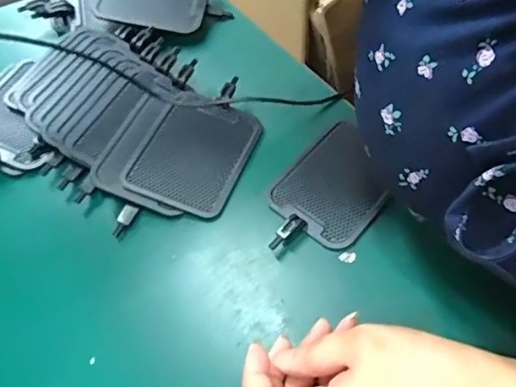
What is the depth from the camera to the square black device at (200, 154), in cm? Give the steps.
Edges: (225, 105), (173, 208)
True size across the view ~ 9.2 cm
Apparent size = sqrt((225 - 173)**2 + (208 - 105)**2) = 115 px
Focal length ~ 500 px
Depth = focal length * true size / apparent size = 500 * 9.2 / 115 = 40.0 cm
